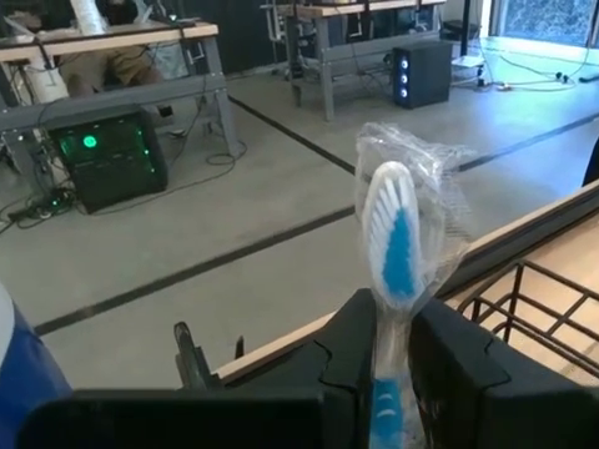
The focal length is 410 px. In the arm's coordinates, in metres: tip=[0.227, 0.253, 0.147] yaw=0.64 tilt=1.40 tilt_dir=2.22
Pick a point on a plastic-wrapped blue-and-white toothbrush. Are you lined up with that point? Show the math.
Plastic-wrapped blue-and-white toothbrush: pixel (389, 245)
Spot straight below the gripper: (393, 298)
Gap right in the image ≈ -0.001 m
Gap up in the image ≈ -0.010 m, ignoring height (the point only appears above the landing spot because of the viewpoint)
Image right, in the arm's axes = (cos(yaw), sin(yaw)) = (cos(0.64), sin(0.64)) = (0.802, 0.597)
Image up, in the arm's axes = (-sin(yaw), cos(yaw)) = (-0.597, 0.802)
Move = gap right × image right + gap up × image up = -0.001 × (0.802, 0.597) + (-0.010) × (-0.597, 0.802) = (0.005, -0.009) m
Target = tip + move = (0.227, 0.253) + (0.005, -0.009) = (0.232, 0.244) m
Length of the move = √(0.005² + (-0.009)²) = 0.010 m
Lined up (within 0.02 m)? 0.010 < 0.02, so yes
